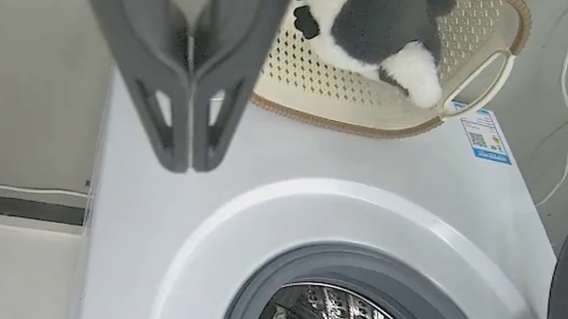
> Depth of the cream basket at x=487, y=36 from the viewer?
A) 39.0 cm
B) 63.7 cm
B) 63.7 cm
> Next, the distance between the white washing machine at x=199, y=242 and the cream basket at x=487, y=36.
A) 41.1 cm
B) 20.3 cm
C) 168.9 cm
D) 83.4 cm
A) 41.1 cm
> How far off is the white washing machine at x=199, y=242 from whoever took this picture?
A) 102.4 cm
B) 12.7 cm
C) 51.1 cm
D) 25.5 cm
C) 51.1 cm
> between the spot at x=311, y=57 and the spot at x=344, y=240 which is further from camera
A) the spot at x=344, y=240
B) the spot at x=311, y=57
B) the spot at x=311, y=57
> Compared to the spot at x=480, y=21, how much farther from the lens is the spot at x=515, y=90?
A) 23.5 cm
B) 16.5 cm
A) 23.5 cm
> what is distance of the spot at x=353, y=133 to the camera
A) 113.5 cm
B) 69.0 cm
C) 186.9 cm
B) 69.0 cm
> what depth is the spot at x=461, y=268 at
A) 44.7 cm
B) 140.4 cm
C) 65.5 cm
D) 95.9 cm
C) 65.5 cm
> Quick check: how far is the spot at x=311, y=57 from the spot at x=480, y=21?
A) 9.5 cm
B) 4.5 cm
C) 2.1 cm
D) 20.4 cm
D) 20.4 cm
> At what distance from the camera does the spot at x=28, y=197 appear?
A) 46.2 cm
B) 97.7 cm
B) 97.7 cm
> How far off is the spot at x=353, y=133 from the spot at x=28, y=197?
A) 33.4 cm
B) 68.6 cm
B) 68.6 cm
